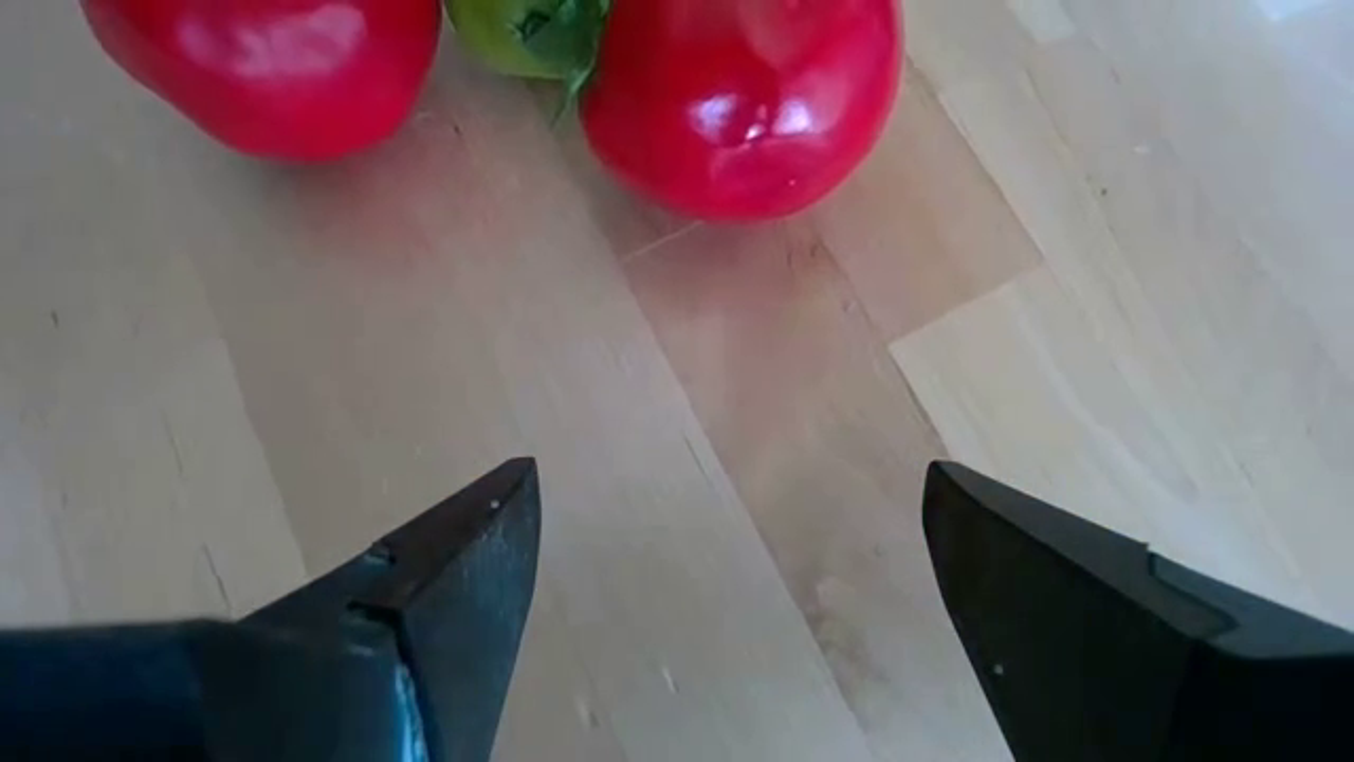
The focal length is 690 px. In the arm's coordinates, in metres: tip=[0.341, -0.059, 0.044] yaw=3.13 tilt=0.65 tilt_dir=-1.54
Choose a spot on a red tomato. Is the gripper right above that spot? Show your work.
Red tomato: at (735, 106)
Spot straight below the gripper: (731, 525)
Gap right in the picture ≈ 0.000 m
Gap up in the picture ≈ 0.072 m
Picture right, in the arm's axes = (cos(yaw), sin(yaw)) = (cos(3.13), sin(3.13)) = (-1.000, 0.012)
Picture up, in the arm's axes = (-sin(yaw), cos(yaw)) = (-0.012, -1.000)
Move = gap right × picture right + gap up × picture up = 0.000 × (-1.000, 0.012) + 0.072 × (-0.012, -1.000) = (-0.001, -0.072) m
Target = tip + move = (0.341, -0.059) + (-0.001, -0.072) = (0.340, -0.131) m
Length of the move = √((-0.001)² + (-0.072)²) = 0.072 m
Lined up (within 0.02 m)? 0.072 ≥ 0.02, so no
